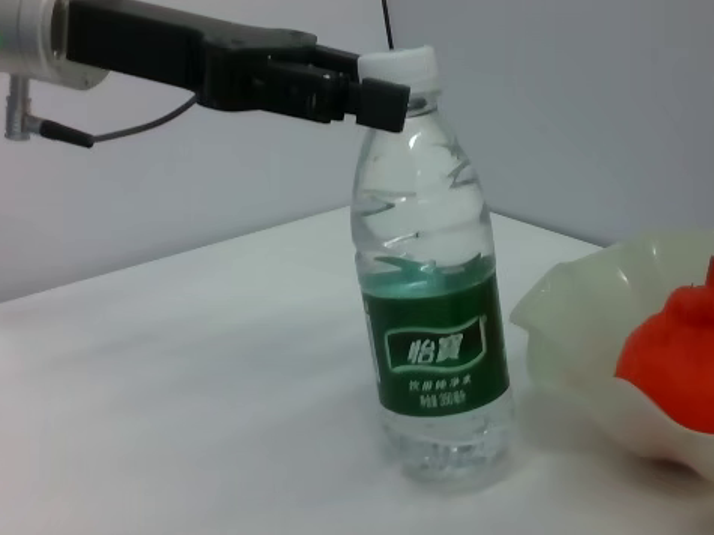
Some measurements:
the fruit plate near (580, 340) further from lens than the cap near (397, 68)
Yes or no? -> Yes
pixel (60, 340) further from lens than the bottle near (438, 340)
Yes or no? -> Yes
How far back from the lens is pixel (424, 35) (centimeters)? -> 82 cm
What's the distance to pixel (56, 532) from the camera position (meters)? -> 0.43 m
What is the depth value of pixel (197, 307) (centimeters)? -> 69 cm
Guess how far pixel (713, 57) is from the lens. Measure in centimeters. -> 52 cm
